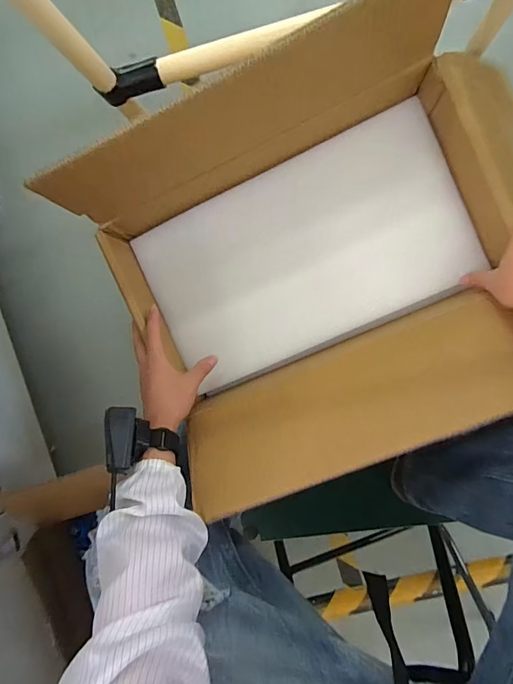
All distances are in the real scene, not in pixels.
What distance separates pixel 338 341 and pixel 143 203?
328 millimetres

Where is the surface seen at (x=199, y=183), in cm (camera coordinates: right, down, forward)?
(-7.7, -21.2, 53.7)

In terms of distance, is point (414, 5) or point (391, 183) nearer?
point (414, 5)

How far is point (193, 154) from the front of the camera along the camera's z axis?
47.0cm

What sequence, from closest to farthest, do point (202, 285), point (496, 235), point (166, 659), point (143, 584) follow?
point (166, 659), point (143, 584), point (496, 235), point (202, 285)

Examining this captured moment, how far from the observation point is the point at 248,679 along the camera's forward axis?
1.387ft

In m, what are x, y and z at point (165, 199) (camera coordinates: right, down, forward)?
(-0.121, -0.191, 0.539)

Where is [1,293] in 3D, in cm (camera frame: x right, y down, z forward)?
(-61.8, -11.8, 97.7)

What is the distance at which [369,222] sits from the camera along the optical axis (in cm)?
56.4

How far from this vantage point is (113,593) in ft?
1.17

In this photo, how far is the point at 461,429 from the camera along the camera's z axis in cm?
40.8

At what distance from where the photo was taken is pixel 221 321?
0.61 m

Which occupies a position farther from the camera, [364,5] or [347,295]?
[347,295]

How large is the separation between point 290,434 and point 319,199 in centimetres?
32.7

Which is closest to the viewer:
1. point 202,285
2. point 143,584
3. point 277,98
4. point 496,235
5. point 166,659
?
point 166,659

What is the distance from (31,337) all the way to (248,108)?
828mm

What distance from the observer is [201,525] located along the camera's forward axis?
17.48 inches

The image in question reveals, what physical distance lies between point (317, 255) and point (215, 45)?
28.0 cm

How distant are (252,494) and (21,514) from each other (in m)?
0.59

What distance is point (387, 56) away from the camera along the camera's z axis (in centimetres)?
45.0

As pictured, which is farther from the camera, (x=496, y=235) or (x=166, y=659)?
(x=496, y=235)

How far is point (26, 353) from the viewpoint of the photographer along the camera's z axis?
0.99 m

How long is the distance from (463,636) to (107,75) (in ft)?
2.80
